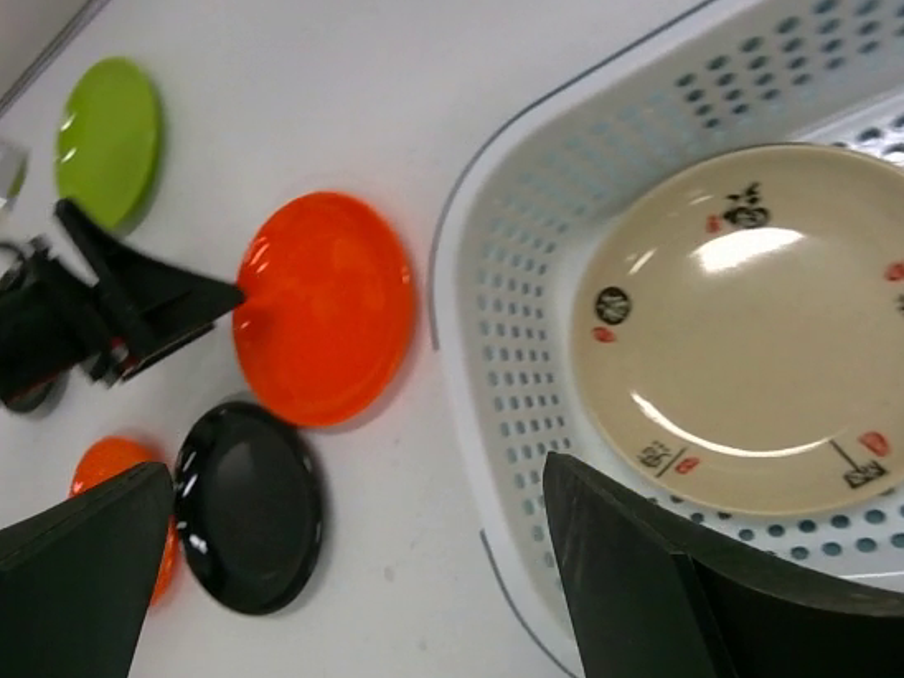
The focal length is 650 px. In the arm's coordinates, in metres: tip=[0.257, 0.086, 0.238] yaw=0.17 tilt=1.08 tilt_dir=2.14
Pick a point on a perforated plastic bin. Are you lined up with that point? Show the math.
Perforated plastic bin: pixel (759, 65)
Going straight down, the gripper lands at: (612, 450)
Error right in the image ≈ 0.072 m
Error up in the image ≈ 0.145 m
Image right, in the arm's axes = (cos(yaw), sin(yaw)) = (cos(0.17), sin(0.17)) = (0.986, 0.169)
Image up, in the arm's axes = (-sin(yaw), cos(yaw)) = (-0.169, 0.986)
Move = error right * image right + error up * image up = 0.072 * (0.986, 0.169) + 0.145 * (-0.169, 0.986) = (0.046, 0.155) m
Goal = tip + move = (0.257, 0.086) + (0.046, 0.155) = (0.303, 0.241) m
Distance to move = sqrt(0.046^2 + 0.155^2) = 0.162 m
Lined up (within 0.02 m)? 0.162 >= 0.02, so no
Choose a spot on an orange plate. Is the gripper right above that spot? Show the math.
Orange plate: pixel (322, 325)
Going straight down, the gripper lands at: (612, 450)
Error right in the image ≈ -0.189 m
Error up in the image ≈ 0.081 m
Image right, in the arm's axes = (cos(yaw), sin(yaw)) = (cos(0.17), sin(0.17)) = (0.986, 0.169)
Image up, in the arm's axes = (-sin(yaw), cos(yaw)) = (-0.169, 0.986)
Move = error right * image right + error up * image up = -0.189 * (0.986, 0.169) + 0.081 * (-0.169, 0.986) = (-0.200, 0.048) m
Goal = tip + move = (0.257, 0.086) + (-0.200, 0.048) = (0.057, 0.134) m
Distance to move = sqrt((-0.200)^2 + 0.048^2) = 0.206 m
Lined up (within 0.02 m)? 0.206 >= 0.02, so no
